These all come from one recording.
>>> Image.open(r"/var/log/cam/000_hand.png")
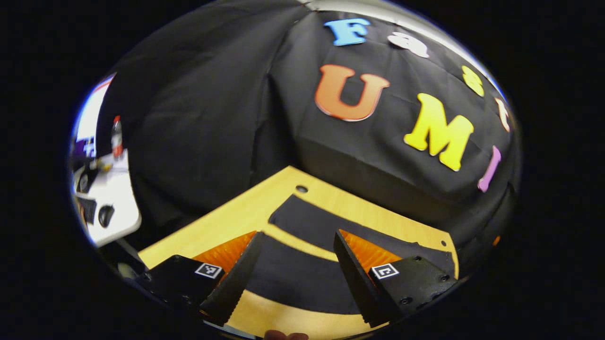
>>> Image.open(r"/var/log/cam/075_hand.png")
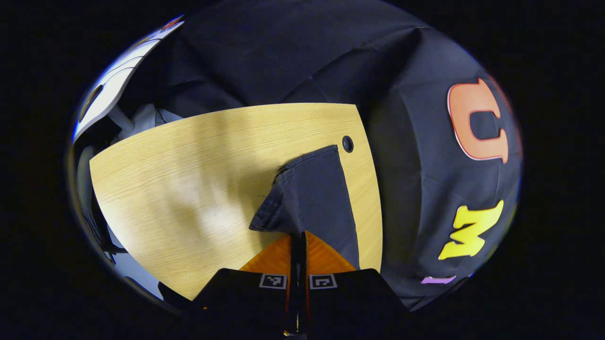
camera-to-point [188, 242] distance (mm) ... 159
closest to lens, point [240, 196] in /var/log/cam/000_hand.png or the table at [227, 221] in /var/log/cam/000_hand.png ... table at [227, 221] in /var/log/cam/000_hand.png
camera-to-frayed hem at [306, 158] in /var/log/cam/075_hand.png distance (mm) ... 309
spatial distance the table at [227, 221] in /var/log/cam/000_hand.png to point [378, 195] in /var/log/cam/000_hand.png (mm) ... 664
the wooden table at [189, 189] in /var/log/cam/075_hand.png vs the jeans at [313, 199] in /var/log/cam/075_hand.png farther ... jeans
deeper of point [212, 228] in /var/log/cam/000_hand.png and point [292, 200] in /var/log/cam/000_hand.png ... point [292, 200] in /var/log/cam/000_hand.png
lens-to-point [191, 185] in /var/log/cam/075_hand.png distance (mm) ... 180
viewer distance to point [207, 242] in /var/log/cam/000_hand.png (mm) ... 253
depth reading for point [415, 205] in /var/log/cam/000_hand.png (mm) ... 623
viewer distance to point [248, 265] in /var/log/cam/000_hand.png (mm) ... 96
